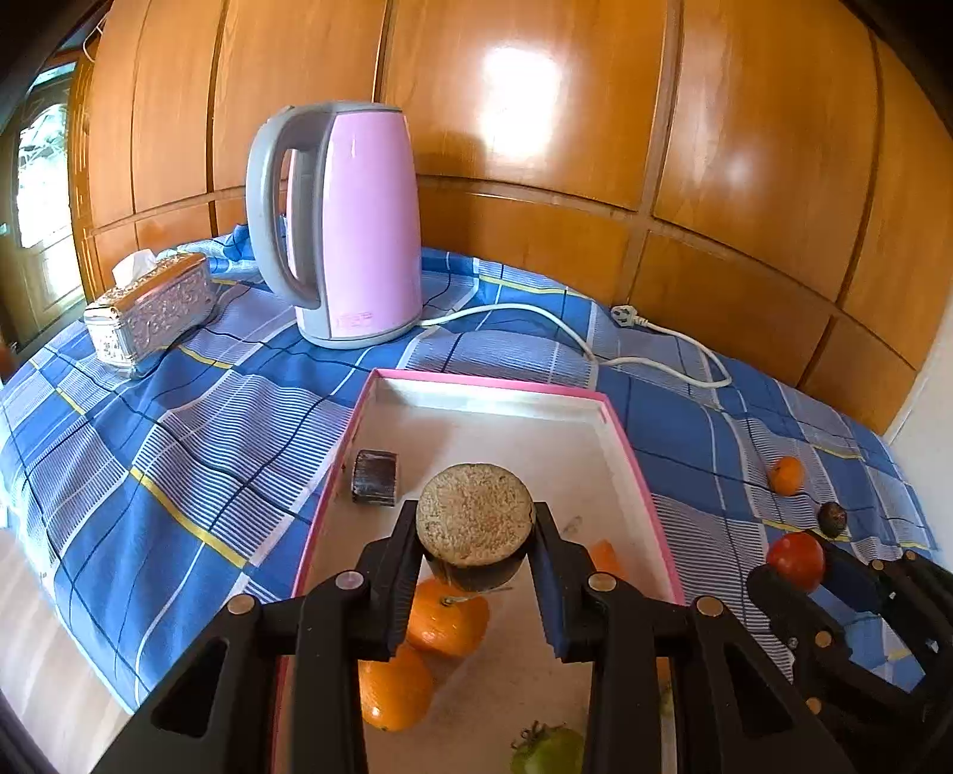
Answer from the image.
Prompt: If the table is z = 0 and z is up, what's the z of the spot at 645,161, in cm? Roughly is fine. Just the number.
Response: 25

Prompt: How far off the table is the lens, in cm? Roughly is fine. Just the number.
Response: 19

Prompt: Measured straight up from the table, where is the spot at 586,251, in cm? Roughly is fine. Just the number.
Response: 10

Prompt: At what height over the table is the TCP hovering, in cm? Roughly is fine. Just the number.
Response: 8

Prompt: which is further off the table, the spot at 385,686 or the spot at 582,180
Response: spot at 582,180

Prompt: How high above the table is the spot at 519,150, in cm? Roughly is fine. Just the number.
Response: 22

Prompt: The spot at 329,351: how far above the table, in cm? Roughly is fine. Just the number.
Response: 0

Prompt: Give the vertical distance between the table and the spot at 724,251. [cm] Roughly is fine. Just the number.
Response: 17

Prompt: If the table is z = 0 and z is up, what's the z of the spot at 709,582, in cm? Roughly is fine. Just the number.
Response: 0

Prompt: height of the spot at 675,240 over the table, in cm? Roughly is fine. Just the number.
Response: 15

